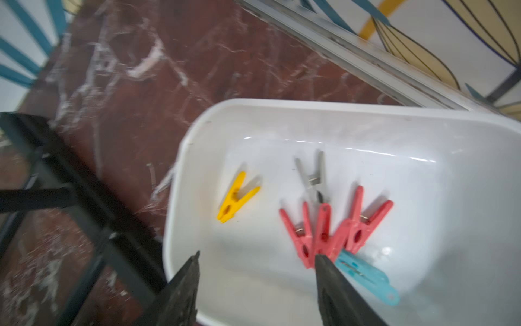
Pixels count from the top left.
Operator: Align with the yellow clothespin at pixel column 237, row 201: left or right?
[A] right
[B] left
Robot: [B]
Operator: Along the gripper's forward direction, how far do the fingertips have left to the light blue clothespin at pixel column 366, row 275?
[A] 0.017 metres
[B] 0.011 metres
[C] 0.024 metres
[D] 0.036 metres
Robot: [D]
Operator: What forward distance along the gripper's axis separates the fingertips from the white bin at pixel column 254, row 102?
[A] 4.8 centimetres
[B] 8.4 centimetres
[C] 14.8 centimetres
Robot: [B]
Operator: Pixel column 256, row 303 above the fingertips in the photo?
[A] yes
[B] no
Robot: [B]
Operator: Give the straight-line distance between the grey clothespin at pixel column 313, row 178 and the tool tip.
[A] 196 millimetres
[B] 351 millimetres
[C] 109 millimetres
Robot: [C]
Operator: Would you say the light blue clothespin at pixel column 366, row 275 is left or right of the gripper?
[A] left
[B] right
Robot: [B]
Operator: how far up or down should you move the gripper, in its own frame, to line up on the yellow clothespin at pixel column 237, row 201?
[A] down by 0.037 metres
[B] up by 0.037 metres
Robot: [A]
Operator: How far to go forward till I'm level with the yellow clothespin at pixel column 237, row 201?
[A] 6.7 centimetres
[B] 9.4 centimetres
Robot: [B]
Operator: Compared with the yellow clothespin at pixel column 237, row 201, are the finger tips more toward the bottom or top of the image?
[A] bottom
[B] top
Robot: [A]
